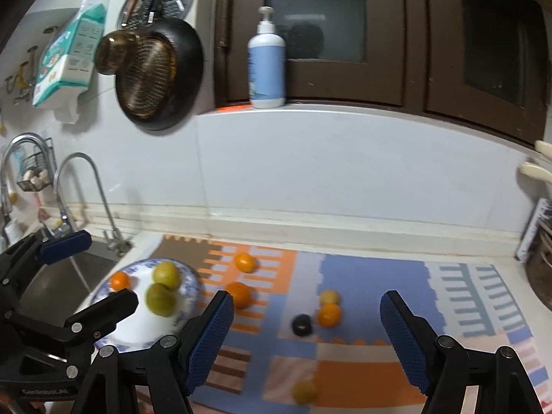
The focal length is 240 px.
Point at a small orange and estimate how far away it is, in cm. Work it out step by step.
Pixel: (238, 290)
Edge pixels: (233, 281), (247, 306)
Apparent span = √((247 - 233)² + (306 - 281)²) = 29 px
Actual span ≈ 4.0 cm
Depth = focal length · actual span / apparent span = 240 · 4.0 / 29 = 33.1 cm
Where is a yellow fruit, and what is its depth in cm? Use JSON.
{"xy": [165, 273], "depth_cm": 31.1}
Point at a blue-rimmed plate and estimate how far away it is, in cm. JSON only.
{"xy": [142, 328], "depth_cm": 25.8}
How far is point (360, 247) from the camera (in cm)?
44.2
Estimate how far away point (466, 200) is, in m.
0.380
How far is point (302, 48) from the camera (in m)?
0.343
